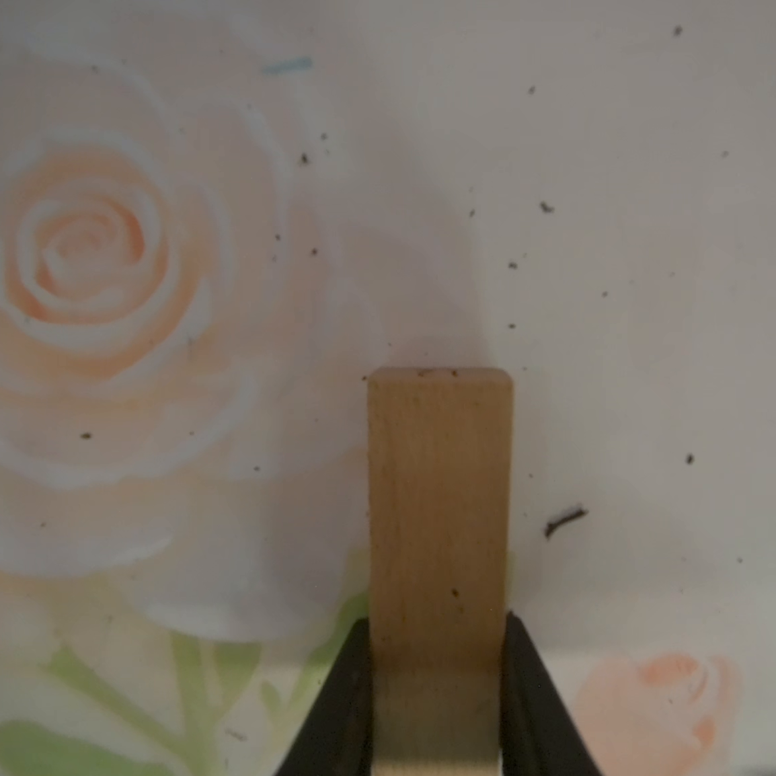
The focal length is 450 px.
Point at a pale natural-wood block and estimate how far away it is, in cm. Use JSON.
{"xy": [439, 413], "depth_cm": 8.0}
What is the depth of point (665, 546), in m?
0.10
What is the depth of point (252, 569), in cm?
9.7
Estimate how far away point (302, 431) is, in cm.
9.2
